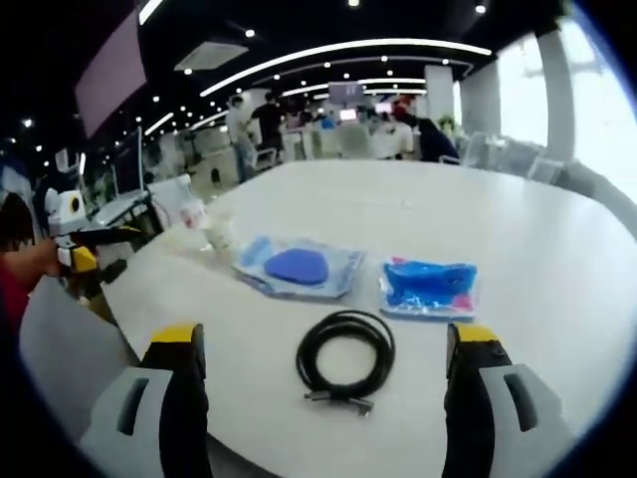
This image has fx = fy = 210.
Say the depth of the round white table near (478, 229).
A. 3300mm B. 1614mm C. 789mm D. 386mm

D

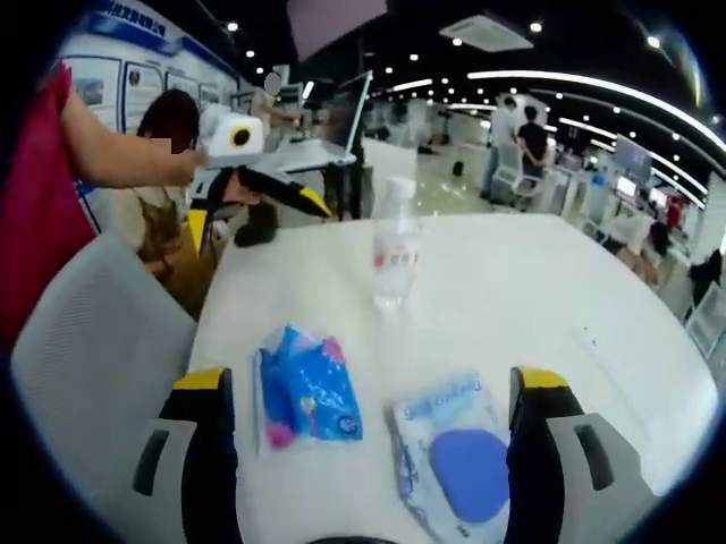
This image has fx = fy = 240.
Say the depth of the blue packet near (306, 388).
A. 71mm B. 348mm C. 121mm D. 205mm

D

